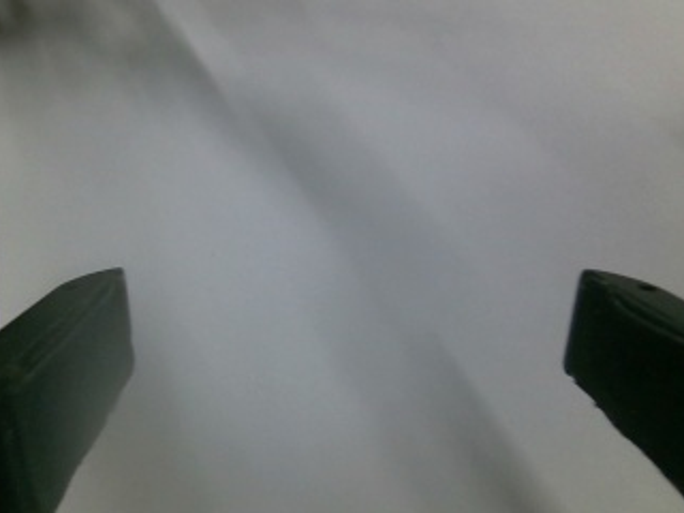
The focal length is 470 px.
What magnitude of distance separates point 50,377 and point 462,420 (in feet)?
0.394

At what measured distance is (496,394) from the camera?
0.149 metres

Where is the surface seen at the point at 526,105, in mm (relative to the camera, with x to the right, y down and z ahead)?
(78, -64, 204)

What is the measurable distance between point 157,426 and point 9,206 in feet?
0.461

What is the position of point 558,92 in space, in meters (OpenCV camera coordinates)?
(0.092, -0.070, 0.205)

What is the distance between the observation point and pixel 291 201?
19.3 cm

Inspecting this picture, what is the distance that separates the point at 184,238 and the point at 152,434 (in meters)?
0.078

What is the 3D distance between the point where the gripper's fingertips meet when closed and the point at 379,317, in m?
0.056

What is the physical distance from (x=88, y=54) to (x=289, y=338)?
0.222 meters

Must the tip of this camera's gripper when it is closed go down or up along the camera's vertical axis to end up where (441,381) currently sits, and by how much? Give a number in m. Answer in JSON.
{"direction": "down", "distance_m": 0.034}

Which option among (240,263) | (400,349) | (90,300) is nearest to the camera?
(90,300)

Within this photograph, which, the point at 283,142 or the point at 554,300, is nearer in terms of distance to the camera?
the point at 554,300

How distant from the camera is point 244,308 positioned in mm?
172

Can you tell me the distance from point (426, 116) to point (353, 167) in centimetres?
4.1

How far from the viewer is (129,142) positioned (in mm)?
223

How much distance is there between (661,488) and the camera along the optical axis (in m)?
0.133

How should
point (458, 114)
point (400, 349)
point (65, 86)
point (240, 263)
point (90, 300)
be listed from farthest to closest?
point (65, 86) → point (458, 114) → point (240, 263) → point (400, 349) → point (90, 300)

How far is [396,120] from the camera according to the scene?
0.208m

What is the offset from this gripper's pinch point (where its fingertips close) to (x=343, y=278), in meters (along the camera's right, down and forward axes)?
(0.000, 0.002, 0.061)

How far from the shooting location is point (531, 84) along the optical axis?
0.209m

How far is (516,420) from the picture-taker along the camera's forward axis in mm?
145

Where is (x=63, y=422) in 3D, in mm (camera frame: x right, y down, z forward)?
(-40, 24, 63)

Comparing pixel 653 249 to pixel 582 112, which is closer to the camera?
pixel 653 249

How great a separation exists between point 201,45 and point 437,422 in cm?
22.6

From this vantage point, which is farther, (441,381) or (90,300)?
(441,381)

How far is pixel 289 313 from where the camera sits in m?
0.170

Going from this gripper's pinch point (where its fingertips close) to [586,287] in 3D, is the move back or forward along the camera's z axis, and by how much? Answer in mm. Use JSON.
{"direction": "back", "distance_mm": 24}
